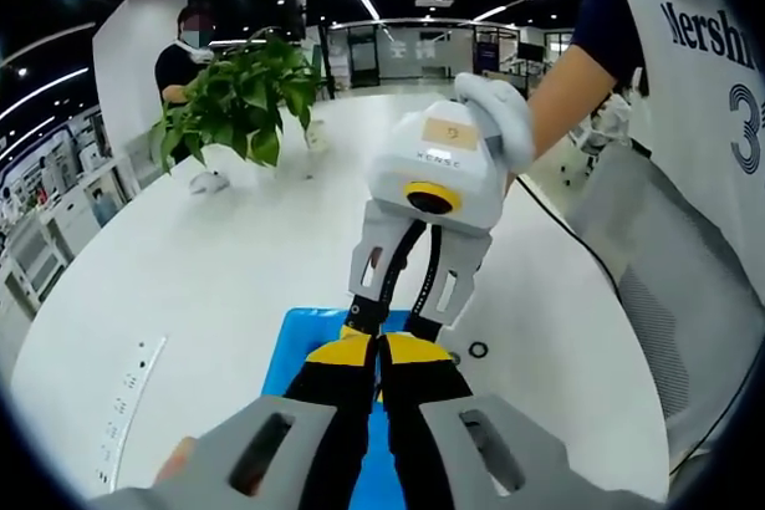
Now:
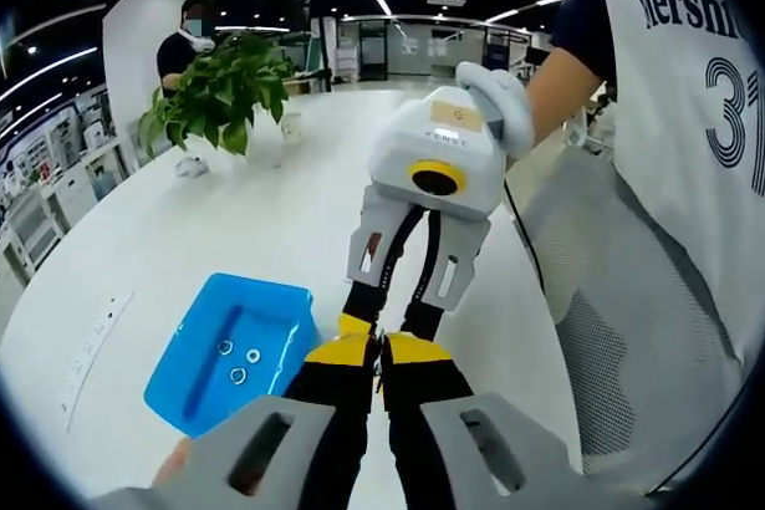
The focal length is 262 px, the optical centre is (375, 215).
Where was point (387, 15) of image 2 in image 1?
[375, 20]
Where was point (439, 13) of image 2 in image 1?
[427, 14]
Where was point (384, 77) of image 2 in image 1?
[376, 83]
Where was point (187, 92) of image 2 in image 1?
[208, 98]
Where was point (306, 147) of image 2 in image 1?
[332, 156]
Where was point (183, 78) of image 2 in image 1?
[194, 87]
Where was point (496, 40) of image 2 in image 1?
[485, 37]
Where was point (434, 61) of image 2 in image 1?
[423, 63]
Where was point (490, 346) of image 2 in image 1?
[576, 327]
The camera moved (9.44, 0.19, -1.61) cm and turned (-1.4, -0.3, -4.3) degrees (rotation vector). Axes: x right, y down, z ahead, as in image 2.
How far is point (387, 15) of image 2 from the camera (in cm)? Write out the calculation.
Match in image 1: (375, 20)
Lens distortion: too large to triangulate
Depth ≈ 484.3 cm
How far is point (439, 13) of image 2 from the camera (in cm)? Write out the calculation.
Match in image 1: (427, 14)
Lens distortion: too large to triangulate
Depth ≈ 460.0 cm
